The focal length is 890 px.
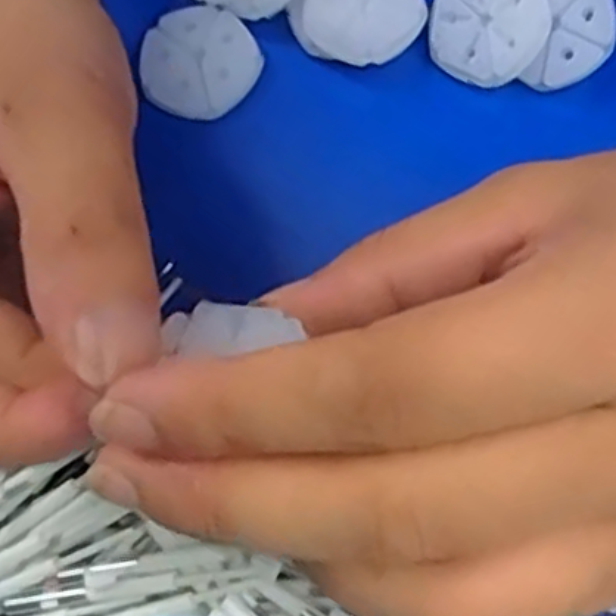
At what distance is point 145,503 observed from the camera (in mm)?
165

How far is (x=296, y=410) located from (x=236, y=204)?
0.536 ft

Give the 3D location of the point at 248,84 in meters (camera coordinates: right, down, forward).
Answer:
(-0.019, -0.073, 0.290)

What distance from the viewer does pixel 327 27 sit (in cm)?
28.1

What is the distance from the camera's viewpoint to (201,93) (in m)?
0.286

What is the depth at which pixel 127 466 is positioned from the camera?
0.165m

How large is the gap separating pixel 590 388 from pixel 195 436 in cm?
6.6

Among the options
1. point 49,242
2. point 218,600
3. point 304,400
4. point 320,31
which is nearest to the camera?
point 304,400

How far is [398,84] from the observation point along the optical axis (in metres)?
0.301

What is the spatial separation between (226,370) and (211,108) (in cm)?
15.7

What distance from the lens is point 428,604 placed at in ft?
0.518

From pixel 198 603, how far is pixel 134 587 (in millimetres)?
18

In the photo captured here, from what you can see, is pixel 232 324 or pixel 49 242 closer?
pixel 49 242

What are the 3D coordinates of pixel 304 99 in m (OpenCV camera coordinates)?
(-0.001, -0.070, 0.297)

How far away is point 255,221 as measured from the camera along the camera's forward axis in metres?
0.299

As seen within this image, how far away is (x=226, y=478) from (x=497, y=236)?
0.245ft

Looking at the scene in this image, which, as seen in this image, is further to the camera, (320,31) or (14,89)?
(320,31)

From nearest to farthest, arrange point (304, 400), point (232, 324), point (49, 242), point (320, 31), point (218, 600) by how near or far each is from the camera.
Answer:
1. point (304, 400)
2. point (49, 242)
3. point (232, 324)
4. point (218, 600)
5. point (320, 31)

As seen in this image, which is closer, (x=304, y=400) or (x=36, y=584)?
(x=304, y=400)

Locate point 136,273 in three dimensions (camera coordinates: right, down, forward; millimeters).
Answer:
(-32, -7, 168)

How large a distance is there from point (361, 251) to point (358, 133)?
0.399ft

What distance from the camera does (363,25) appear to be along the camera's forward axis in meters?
0.279

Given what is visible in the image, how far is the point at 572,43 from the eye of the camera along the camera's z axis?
10.76 inches
